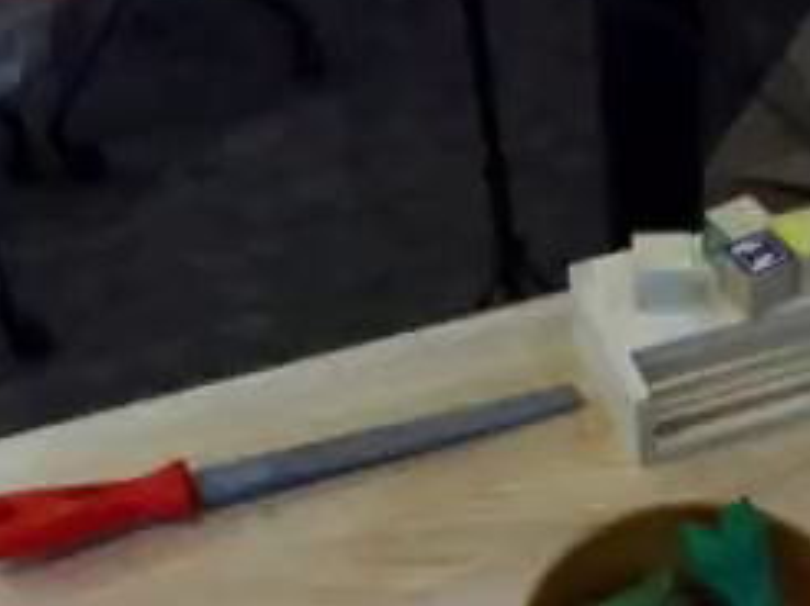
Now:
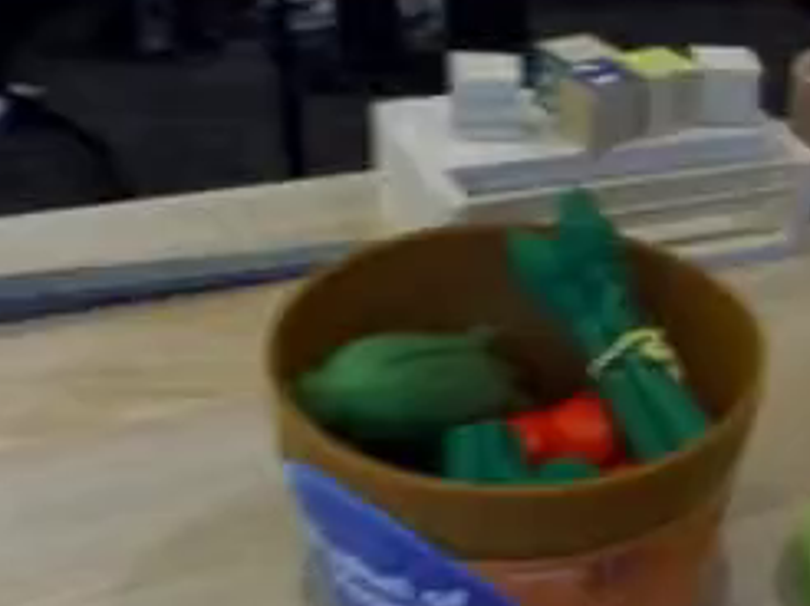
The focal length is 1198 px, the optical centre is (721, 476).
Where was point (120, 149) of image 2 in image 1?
[308, 10]
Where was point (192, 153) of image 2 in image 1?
[375, 11]
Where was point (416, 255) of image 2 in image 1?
[616, 536]
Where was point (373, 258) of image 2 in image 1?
[585, 547]
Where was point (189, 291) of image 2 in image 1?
[431, 447]
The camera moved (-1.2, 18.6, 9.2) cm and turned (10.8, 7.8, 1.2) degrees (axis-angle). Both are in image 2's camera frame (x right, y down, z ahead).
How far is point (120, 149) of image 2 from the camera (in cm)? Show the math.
Same point in image 1: (308, 10)
Lens distortion: small
Corrected for the turn = (308, 10) rotated by (-10.8, -7.8, -1.2) degrees = (136, 247)
Parallax in y = 247 - 149 = 98 px
Pixels from centre = 247 - 476 = -229 px
Depth = (focal length * move down - pixels from centre * move ahead) / parallax = (1198 * 18.6 - (-229) * 9.2) / 98 = (22282.8 - (-2106.8)) / 98 = 24389.6 / 98 = 248.9 cm
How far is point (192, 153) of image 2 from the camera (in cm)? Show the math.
Same point in image 1: (375, 11)
Lens distortion: small
Corrected for the turn = (375, 11) rotated by (-10.8, -7.8, -1.2) degrees = (206, 249)
Parallax in y = 249 - 153 = 96 px
Pixels from centre = 249 - 476 = -227 px
Depth = (focal length * move down - pixels from centre * move ahead) / parallax = (1198 * 18.6 - (-227) * 9.2) / 96 = (22282.8 - (-2088.4)) / 96 = 24371.2 / 96 = 253.9 cm
